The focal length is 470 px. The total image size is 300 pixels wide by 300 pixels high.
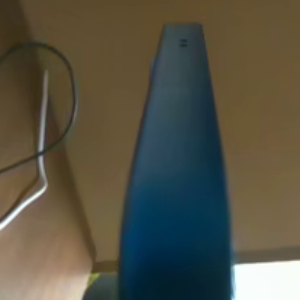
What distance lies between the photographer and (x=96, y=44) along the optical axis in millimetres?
902

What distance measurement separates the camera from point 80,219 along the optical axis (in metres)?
1.026

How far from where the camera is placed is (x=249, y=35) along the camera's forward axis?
843 millimetres

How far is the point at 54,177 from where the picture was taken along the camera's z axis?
3.030ft

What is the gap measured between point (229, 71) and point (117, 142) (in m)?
0.272

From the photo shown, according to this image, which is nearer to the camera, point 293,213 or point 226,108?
point 226,108

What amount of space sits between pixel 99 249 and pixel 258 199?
39.2 cm

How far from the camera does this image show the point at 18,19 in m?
0.866

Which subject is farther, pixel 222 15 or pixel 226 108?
pixel 226 108

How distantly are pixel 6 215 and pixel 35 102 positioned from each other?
0.828ft

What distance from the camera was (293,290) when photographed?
2902 mm

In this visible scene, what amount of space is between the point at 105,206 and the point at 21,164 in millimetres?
307

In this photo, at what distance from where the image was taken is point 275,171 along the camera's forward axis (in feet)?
3.099

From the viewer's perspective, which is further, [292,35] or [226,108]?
[226,108]

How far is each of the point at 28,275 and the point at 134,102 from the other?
1.255 ft

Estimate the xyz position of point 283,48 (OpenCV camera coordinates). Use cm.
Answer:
(24.2, -18.3, 84.2)

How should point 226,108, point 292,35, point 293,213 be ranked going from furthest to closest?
point 293,213, point 226,108, point 292,35

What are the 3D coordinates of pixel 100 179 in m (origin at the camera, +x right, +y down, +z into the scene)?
(-0.104, 0.063, 1.027)

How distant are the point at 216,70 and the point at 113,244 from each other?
47.3 centimetres

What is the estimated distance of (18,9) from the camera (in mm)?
873

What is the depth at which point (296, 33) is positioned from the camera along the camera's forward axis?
32.58 inches

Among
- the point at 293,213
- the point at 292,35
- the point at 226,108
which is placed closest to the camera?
the point at 292,35

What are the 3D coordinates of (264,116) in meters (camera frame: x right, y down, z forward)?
(0.223, -0.064, 0.901)
